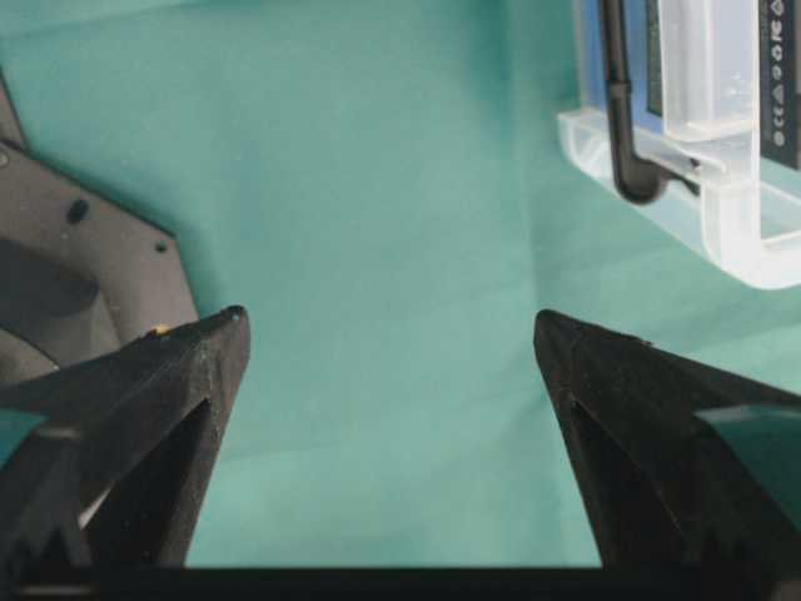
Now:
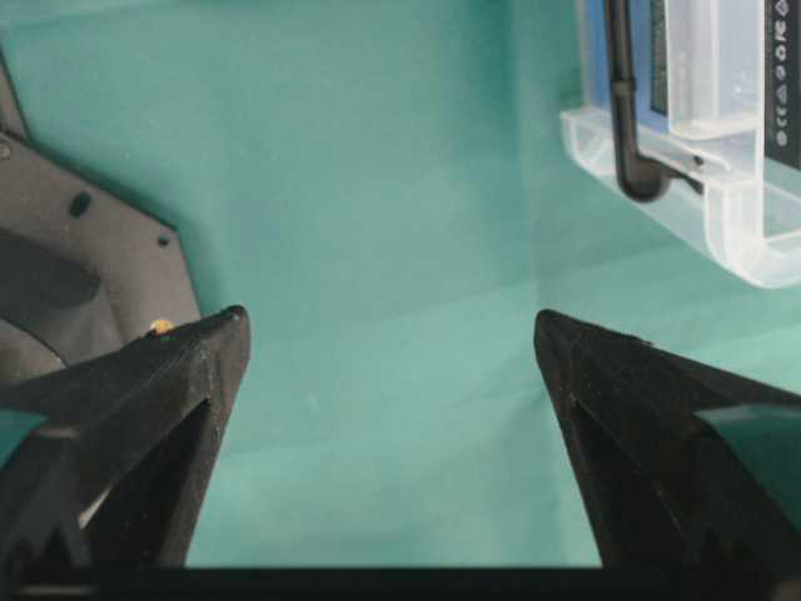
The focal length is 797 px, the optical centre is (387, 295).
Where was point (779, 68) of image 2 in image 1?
[775, 68]
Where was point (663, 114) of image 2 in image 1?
[659, 116]
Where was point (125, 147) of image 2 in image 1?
[122, 153]
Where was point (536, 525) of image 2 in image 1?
[537, 527]
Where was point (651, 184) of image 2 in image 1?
[648, 186]
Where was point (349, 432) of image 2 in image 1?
[349, 436]
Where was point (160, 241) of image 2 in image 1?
[158, 247]
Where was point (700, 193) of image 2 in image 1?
[696, 195]
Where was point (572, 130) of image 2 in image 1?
[570, 132]
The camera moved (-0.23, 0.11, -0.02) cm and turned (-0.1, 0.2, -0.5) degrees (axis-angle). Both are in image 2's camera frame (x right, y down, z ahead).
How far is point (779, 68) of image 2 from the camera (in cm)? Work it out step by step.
Same point in image 1: (775, 68)
Lens distortion: small
With the camera's turn undone = (775, 68) rotated by (0.1, -0.2, 0.5) degrees = (774, 70)
Parallax in x = 774 - 779 = -5 px, too small to triangulate
Depth by eye ≈ 31.4 cm
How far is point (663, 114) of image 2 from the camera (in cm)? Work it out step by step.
Same point in image 1: (659, 116)
Lens distortion: small
With the camera's turn undone = (659, 116) rotated by (0.1, -0.2, 0.5) degrees = (658, 117)
Parallax in x = 658 - 663 = -5 px, too small to triangulate
Depth by eye ≈ 33.0 cm
